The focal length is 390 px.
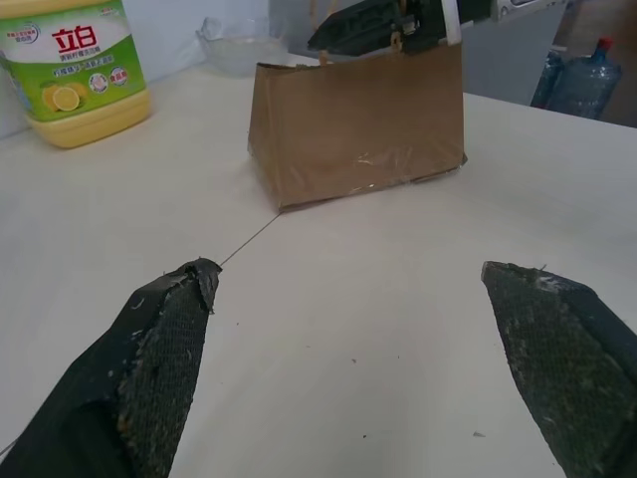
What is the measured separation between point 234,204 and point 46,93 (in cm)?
24.7

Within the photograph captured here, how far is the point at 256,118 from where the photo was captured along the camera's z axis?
0.35 metres

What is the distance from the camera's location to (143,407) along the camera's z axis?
62mm

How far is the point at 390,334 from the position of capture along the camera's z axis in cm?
26.5

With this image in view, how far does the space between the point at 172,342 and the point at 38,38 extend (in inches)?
18.23

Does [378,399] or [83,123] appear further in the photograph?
[83,123]

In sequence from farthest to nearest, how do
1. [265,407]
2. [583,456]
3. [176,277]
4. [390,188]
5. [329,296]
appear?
[390,188]
[329,296]
[265,407]
[176,277]
[583,456]

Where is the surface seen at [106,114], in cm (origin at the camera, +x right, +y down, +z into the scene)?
(-25.5, -15.4, 46.9)

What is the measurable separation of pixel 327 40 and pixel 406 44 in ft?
0.19

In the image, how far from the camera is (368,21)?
266 mm

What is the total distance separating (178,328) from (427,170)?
35.4cm

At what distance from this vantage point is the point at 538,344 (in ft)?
0.25

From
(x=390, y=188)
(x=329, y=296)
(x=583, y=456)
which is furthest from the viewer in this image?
(x=390, y=188)

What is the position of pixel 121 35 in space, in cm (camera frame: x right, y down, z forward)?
(-22.8, -23.9, 44.9)

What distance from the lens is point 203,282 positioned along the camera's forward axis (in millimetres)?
93

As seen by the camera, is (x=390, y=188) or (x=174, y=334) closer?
(x=174, y=334)

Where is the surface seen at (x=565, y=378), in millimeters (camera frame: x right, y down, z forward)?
(45, 25, 70)

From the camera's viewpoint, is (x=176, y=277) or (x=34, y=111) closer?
(x=176, y=277)

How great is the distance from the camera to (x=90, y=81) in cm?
44.0

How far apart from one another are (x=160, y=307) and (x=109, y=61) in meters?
0.48

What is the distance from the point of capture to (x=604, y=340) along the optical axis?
6.3cm

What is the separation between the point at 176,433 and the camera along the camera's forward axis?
0.07 meters
